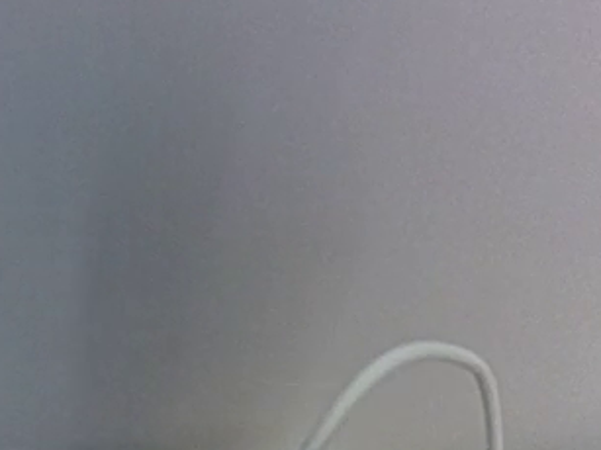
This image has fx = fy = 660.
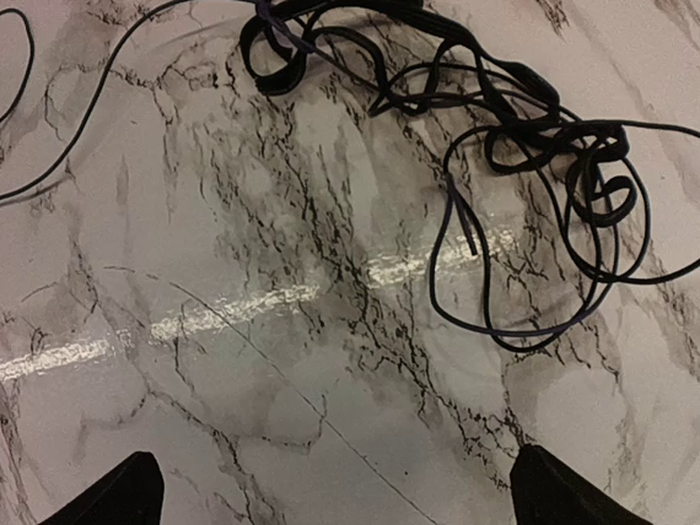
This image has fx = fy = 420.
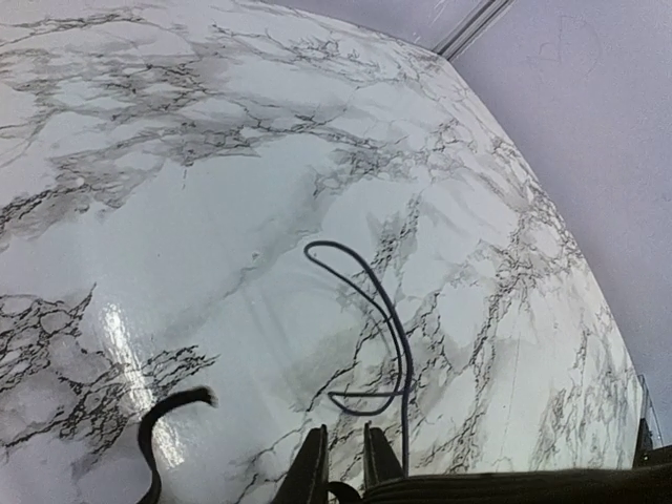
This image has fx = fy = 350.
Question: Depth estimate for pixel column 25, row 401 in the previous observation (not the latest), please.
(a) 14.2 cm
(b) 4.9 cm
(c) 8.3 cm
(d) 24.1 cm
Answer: (a)

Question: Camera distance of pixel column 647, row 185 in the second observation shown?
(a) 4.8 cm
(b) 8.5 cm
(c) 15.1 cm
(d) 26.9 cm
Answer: (c)

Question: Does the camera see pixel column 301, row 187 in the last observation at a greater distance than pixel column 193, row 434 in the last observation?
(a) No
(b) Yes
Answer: (b)

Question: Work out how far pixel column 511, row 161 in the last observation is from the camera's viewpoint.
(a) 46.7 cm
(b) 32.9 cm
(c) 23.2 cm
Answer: (a)

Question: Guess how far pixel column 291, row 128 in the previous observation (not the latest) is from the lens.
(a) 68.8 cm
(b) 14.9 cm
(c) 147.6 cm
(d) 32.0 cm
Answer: (b)

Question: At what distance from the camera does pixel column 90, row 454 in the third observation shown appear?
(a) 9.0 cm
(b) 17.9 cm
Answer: (a)

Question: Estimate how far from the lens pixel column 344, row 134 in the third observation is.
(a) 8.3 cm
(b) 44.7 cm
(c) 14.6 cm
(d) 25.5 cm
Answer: (d)

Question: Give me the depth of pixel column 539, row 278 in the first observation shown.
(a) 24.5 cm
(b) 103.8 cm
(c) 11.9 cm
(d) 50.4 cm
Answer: (a)

